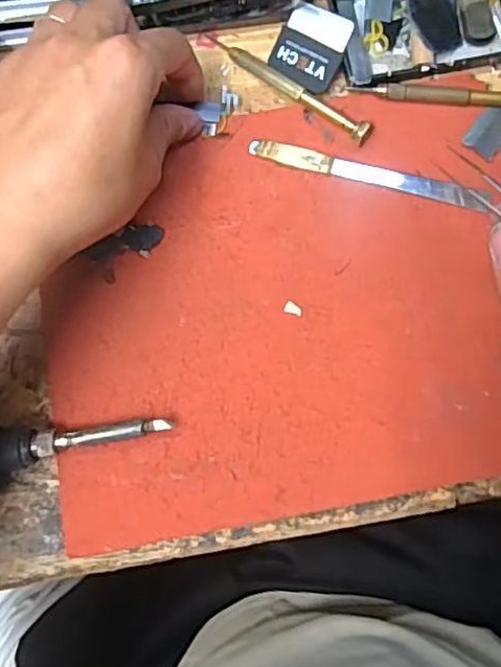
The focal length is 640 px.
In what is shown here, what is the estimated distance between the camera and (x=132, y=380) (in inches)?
13.14

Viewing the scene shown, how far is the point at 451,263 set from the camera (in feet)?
1.070

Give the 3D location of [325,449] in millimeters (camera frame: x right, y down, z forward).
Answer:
(37, 53, 328)

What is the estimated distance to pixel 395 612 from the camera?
45.7 centimetres

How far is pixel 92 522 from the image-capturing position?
0.332 m

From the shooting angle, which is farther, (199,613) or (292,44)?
(199,613)

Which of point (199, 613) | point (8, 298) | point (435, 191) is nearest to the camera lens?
point (8, 298)

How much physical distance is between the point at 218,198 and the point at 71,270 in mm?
84

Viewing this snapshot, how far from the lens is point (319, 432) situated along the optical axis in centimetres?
32.9

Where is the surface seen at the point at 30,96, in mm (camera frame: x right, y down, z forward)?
(-90, -97, 252)

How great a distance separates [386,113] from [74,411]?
0.224 m

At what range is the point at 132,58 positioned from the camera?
25.3cm

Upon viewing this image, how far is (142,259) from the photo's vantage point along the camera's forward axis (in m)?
0.335

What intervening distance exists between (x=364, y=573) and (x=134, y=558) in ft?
0.676

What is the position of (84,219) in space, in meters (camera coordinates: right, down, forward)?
(-0.066, -0.046, 0.250)

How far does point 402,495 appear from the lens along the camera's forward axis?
1.086 feet

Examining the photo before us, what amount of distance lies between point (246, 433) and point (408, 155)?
165 mm

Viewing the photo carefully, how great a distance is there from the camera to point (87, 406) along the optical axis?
1.093ft

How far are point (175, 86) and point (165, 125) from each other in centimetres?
2.8

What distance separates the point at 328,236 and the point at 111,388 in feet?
0.442

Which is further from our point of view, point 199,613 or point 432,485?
point 199,613

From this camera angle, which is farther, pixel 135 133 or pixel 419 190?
pixel 419 190

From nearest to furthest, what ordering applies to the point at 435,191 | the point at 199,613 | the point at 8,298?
the point at 8,298 < the point at 435,191 < the point at 199,613
